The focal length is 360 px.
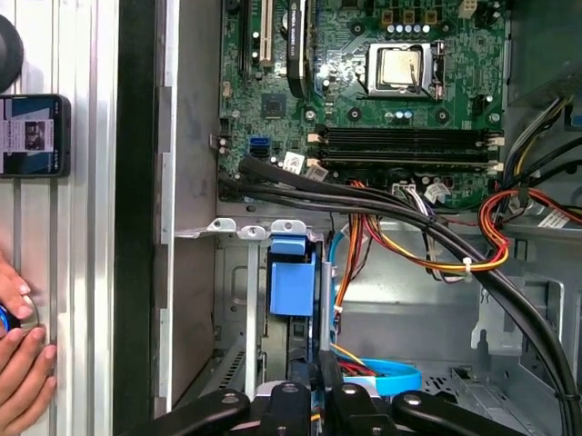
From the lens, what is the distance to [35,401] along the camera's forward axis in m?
0.353

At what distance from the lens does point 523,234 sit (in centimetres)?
26.6

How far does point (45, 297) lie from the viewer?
1.187 ft

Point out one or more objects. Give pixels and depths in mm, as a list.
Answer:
- phone (32,135): 344 mm
- blue bracket (291,276): 181 mm

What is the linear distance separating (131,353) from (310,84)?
23.7cm

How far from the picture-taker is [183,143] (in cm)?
24.7

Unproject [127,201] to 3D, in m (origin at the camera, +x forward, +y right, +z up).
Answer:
(0.170, -0.078, 0.010)

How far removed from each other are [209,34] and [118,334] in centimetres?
24.5

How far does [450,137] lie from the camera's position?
0.303m

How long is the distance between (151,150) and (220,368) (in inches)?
7.51

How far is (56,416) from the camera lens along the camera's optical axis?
36.3cm

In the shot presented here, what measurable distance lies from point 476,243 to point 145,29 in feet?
0.975

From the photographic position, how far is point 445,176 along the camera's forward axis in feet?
1.000

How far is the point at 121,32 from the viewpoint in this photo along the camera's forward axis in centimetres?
16.8

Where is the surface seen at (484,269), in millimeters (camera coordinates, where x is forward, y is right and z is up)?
(228, 123, -30)

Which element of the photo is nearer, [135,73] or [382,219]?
[135,73]

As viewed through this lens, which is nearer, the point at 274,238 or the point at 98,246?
the point at 274,238

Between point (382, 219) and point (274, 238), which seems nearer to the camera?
point (274, 238)
